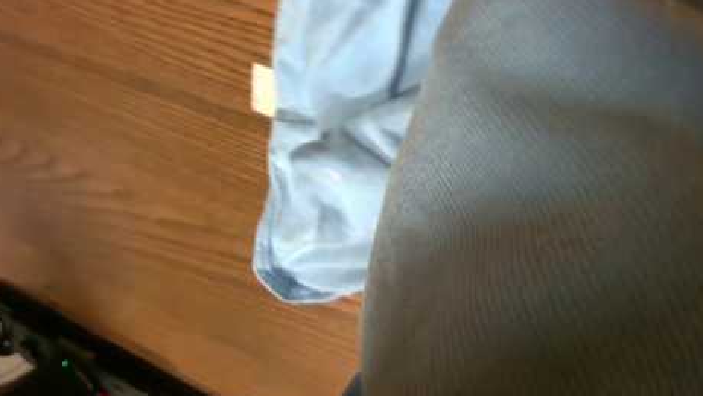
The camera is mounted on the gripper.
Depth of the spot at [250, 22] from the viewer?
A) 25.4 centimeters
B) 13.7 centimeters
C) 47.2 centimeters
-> A
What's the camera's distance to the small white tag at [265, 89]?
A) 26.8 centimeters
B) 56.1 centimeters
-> A
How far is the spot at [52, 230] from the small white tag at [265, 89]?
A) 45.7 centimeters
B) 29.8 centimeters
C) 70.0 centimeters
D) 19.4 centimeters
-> B
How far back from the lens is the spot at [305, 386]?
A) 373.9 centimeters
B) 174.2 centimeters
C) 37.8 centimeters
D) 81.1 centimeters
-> C
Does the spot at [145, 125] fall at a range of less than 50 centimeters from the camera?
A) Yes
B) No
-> A
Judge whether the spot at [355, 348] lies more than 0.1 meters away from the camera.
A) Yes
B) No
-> A
